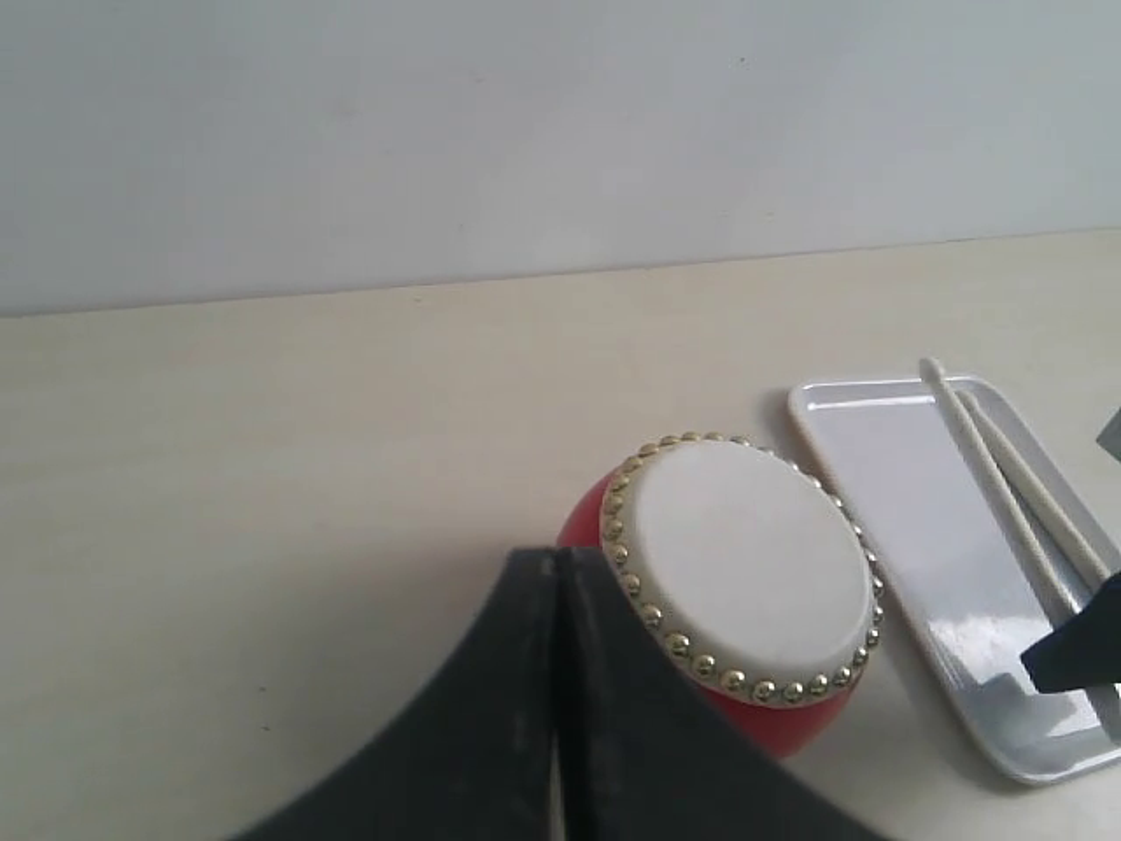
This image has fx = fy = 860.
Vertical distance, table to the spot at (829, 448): 0.0 in.
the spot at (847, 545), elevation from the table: 4.3 in.
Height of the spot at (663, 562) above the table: 4.2 in.
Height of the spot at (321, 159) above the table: 3.8 in.
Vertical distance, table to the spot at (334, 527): 0.0 in.
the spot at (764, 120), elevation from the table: 5.0 in.
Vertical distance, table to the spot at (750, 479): 4.2 in.
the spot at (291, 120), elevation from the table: 4.8 in.
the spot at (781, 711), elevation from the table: 3.7 in.
